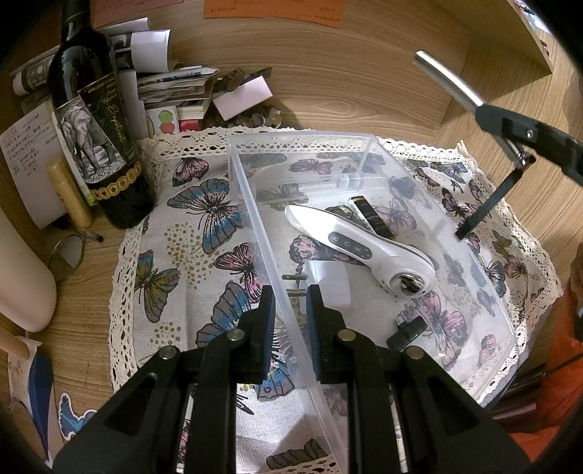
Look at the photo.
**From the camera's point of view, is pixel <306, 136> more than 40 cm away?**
Nope

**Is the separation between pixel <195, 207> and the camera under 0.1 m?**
Nope

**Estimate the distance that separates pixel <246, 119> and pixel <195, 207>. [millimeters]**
134 mm

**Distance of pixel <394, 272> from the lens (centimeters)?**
16.8 cm

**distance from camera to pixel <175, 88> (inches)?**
6.6 in

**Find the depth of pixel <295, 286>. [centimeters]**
17.9 cm

